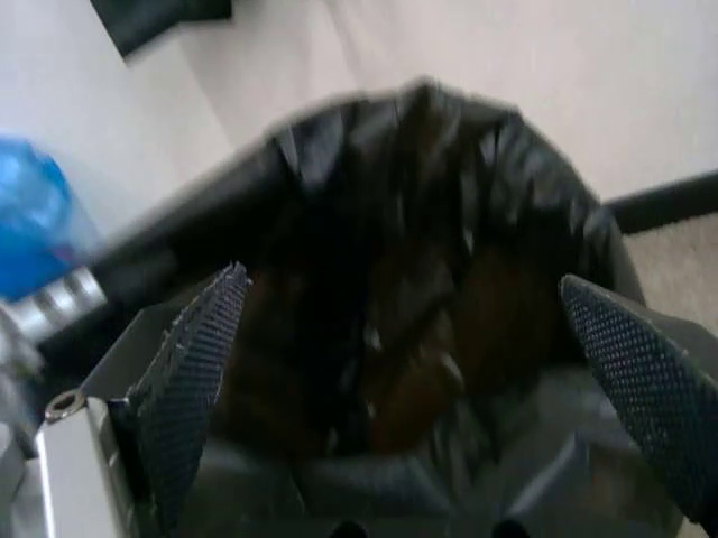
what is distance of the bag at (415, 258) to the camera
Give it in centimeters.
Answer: 31.0
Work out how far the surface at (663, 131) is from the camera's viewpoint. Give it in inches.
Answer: 18.0
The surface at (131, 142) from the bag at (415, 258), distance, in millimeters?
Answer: 469
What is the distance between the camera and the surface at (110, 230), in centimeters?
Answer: 63.7
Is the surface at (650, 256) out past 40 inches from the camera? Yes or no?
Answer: No
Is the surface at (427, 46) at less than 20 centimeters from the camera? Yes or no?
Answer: No
